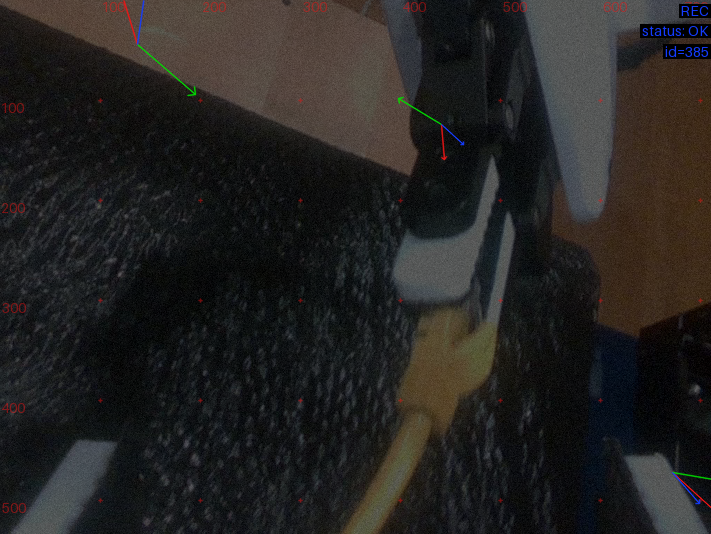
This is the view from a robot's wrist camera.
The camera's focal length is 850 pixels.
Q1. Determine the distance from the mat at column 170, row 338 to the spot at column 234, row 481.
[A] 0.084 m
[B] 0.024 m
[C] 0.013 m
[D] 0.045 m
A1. A

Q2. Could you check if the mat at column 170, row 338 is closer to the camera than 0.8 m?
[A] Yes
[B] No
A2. A

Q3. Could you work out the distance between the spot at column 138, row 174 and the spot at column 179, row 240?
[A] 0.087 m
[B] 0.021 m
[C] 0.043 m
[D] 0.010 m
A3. C

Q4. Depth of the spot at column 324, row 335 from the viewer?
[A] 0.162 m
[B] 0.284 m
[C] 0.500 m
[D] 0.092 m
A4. C

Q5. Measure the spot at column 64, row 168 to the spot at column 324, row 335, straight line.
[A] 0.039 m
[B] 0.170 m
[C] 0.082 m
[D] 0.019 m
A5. B

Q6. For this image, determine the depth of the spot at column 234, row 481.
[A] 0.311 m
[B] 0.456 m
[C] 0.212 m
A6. B

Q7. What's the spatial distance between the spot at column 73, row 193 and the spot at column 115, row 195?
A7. 0.022 m

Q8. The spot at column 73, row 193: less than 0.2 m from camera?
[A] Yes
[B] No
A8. B

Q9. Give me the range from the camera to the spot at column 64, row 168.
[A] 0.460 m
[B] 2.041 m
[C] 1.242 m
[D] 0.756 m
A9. A

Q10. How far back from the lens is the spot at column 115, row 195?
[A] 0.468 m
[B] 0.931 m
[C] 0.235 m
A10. A

